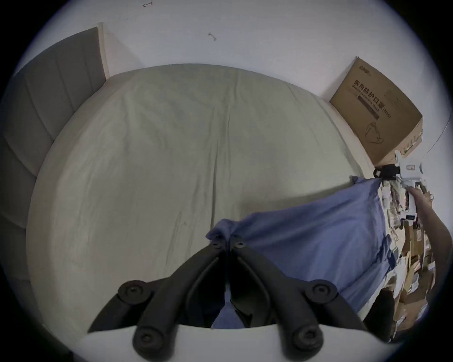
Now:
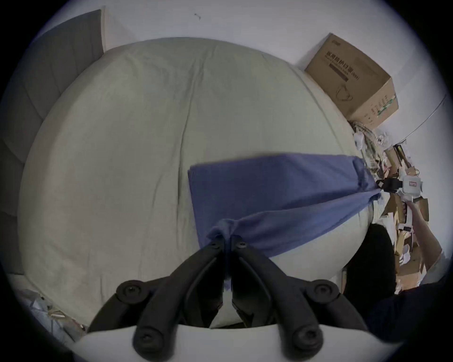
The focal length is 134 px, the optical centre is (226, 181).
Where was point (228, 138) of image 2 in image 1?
hidden
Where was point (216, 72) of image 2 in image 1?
[241, 148]
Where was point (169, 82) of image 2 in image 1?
[172, 183]
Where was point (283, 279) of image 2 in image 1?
on the gripper
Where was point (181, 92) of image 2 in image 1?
[191, 213]
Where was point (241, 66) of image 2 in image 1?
[272, 124]
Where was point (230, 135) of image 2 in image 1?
hidden
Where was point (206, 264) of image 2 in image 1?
on the gripper
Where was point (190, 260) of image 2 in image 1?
on the gripper
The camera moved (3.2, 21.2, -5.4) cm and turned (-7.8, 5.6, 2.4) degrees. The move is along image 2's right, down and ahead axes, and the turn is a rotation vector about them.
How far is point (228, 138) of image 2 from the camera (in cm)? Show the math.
In image 1: hidden, so can't triangulate
Depth: about 21.4 cm
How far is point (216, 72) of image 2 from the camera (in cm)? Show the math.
In image 1: (241, 148)
Lens distortion: too large to triangulate
Depth: about 29.8 cm
